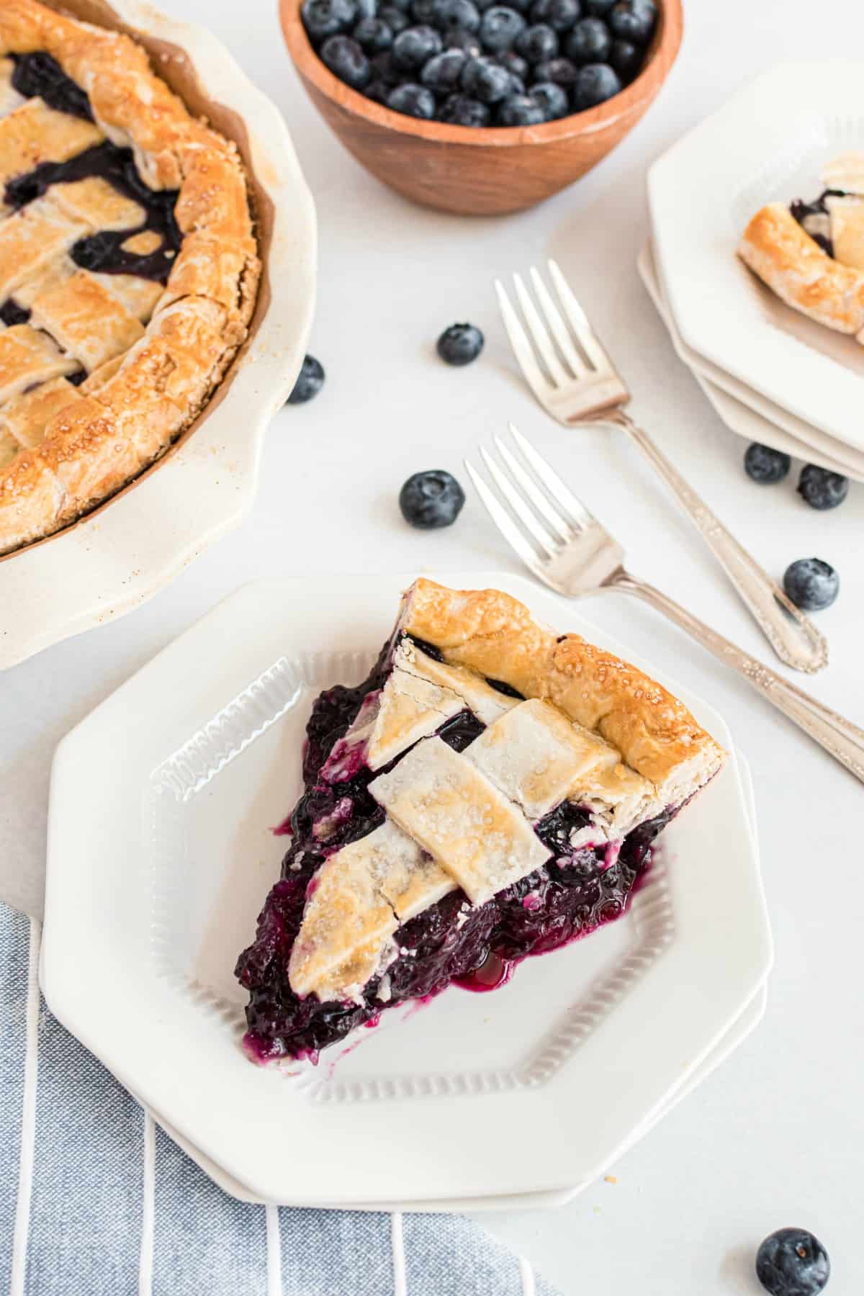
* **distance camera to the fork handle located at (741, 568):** 0.532 metres
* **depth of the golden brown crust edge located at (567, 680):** 0.468 metres
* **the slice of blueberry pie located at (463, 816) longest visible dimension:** 0.129 metres
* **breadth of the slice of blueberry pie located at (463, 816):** 0.084 metres
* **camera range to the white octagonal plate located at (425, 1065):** 0.442 metres
